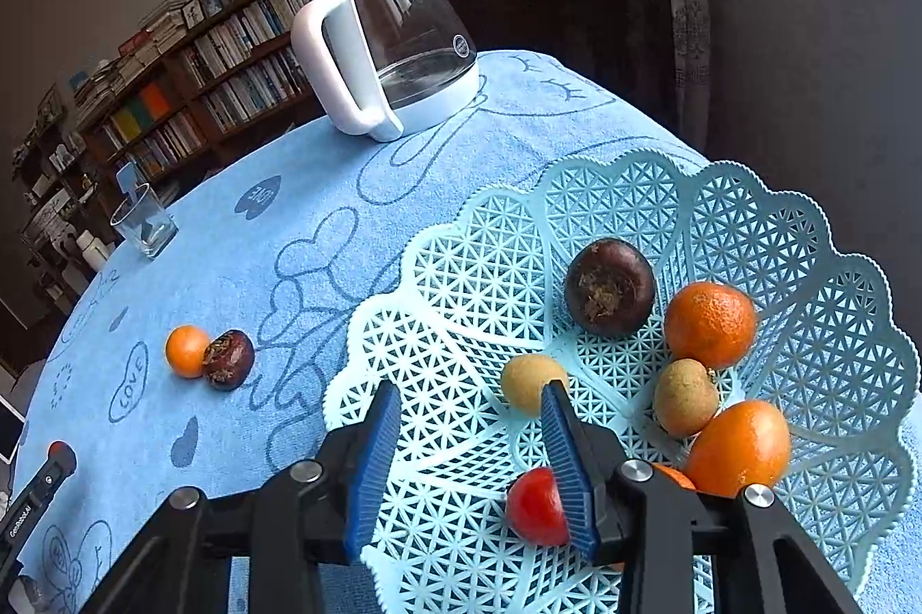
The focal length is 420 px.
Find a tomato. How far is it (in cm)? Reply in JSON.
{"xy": [534, 509], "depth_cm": 12.4}
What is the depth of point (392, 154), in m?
0.36
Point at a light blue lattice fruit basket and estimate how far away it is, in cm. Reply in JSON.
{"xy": [477, 297], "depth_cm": 19.3}
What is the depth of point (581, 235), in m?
0.20
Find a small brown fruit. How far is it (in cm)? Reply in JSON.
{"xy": [685, 395], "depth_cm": 12.9}
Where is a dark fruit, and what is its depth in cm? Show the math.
Position in the image: (609, 287)
Endpoints: (600, 334), (620, 240)
Apparent size = sqrt((620 - 600)**2 + (334 - 240)**2) = 96 px
Real size ~ 4.1 cm
Depth = focal length * real size / apparent size = 420 * 4.1 / 96 = 17.9 cm
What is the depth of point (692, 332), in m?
0.14
